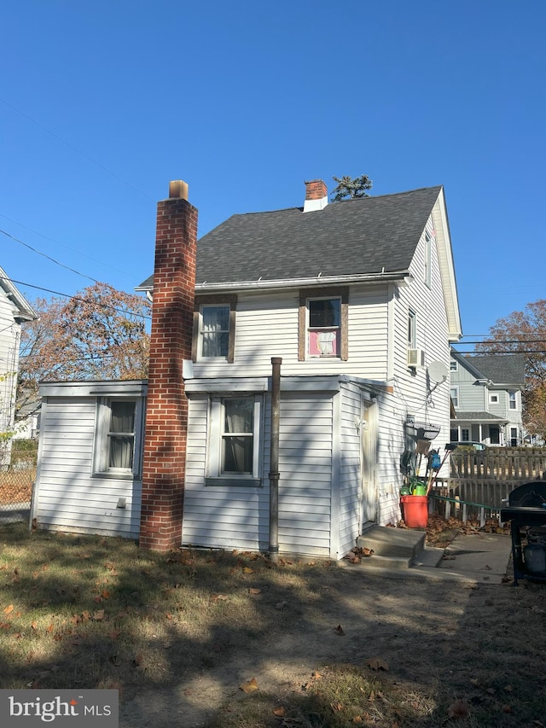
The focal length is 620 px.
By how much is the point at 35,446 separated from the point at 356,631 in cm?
2081

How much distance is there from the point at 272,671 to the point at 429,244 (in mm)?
15044

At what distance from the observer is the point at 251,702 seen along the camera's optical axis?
4.56 metres

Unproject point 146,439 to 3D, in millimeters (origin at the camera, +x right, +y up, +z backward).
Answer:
(-2072, -1242, -10102)

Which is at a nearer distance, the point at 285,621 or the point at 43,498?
the point at 285,621

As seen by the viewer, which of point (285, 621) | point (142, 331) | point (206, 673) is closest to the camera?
point (206, 673)

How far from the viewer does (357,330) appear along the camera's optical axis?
14.6 metres

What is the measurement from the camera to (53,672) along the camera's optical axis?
5012mm

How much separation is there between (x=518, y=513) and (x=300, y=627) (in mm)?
3587

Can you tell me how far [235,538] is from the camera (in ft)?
32.4

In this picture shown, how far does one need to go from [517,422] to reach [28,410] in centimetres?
3849

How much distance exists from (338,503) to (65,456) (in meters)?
5.19

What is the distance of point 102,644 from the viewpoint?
5.67 meters

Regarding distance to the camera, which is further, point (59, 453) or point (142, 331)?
point (142, 331)

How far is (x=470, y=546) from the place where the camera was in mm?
11750

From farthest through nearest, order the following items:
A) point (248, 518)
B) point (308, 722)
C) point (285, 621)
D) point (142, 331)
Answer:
1. point (142, 331)
2. point (248, 518)
3. point (285, 621)
4. point (308, 722)

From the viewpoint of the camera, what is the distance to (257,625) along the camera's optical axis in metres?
6.53

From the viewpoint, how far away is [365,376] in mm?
14266

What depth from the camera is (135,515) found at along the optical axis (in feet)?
34.5

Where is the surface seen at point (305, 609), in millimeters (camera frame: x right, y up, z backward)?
(379, -2836, -7129)

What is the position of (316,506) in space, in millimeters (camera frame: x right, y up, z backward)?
(673, -2182, -9461)

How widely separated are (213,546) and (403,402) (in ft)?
22.1
